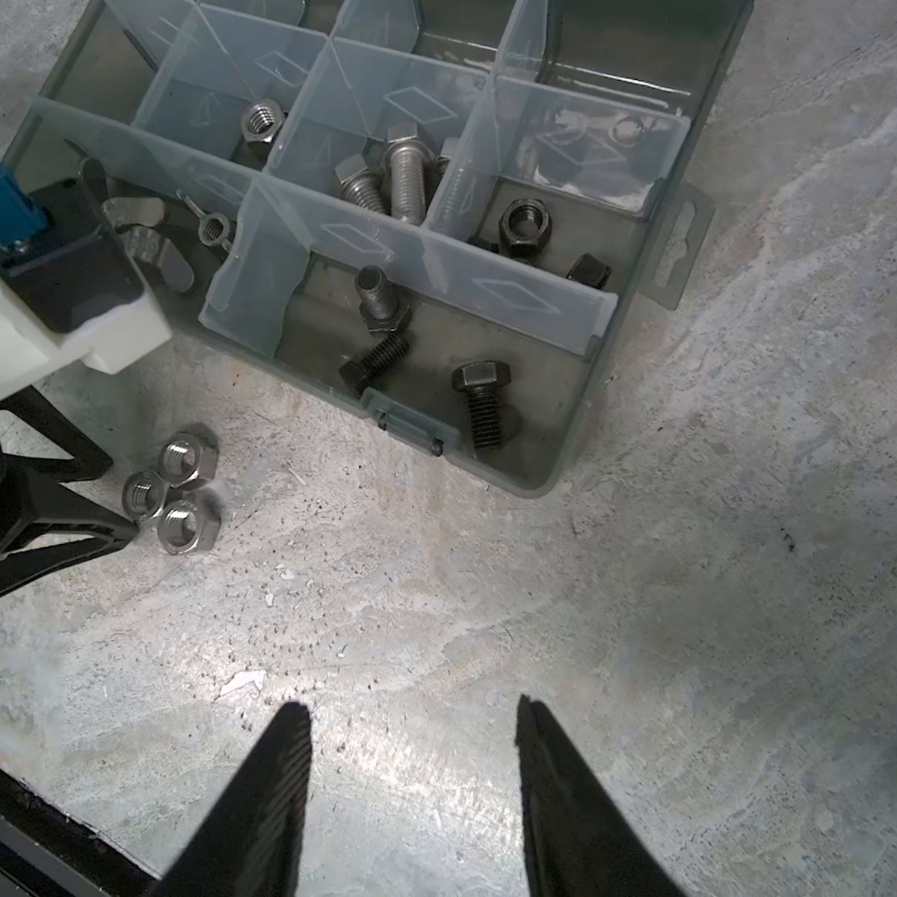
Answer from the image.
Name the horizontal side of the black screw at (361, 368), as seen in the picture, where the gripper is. right
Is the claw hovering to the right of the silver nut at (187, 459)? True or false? True.
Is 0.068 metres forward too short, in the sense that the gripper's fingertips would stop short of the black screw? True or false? True.
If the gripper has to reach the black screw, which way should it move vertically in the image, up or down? up
